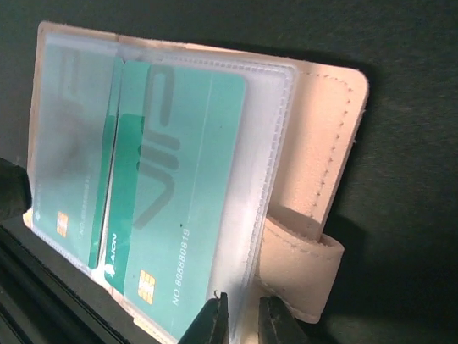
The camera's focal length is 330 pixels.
Input: the 3d offset from hand to the teal credit card at (180, 113) in hand frame
(A) 19 millimetres left, then 52 millimetres down, then 27 millimetres forward (B) 19 millimetres left, then 52 millimetres up, then 27 millimetres forward
Output: (B) 19 millimetres left, then 52 millimetres up, then 27 millimetres forward
